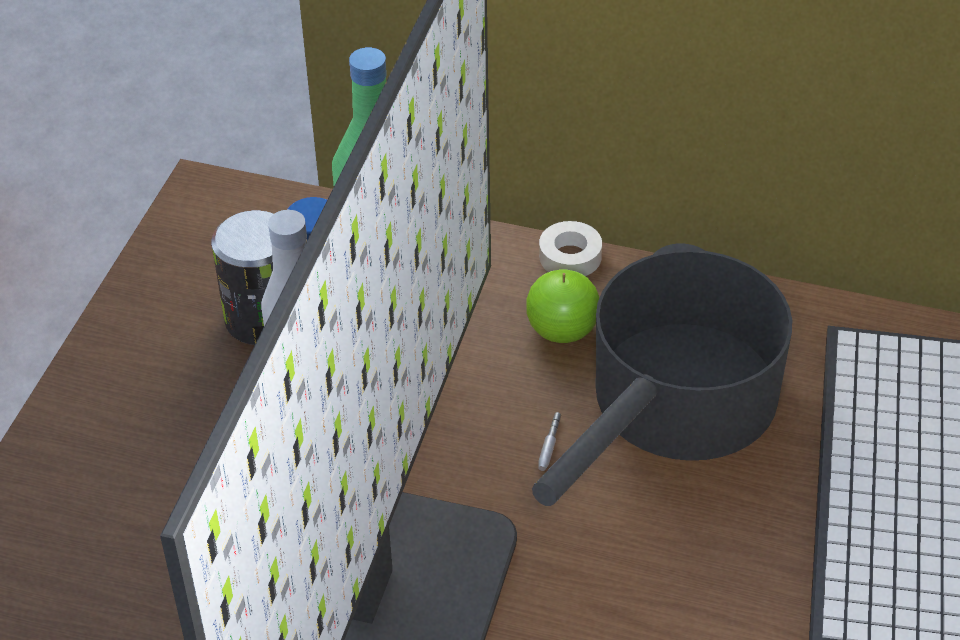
(1) How far is the keyboard located at (x=888, y=489) from where the picture was taken? [metres] Answer in JSON.
Solution: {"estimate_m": 1.56}
(2) Compute the depth of the pot located at (x=685, y=345) in camera coordinates. [metres] Answer in JSON.
Solution: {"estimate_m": 1.70}
(3) Can you tell if the plug located at (x=549, y=444) is more than 0.65 m away from the camera? Answer in JSON.
Solution: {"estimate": true}
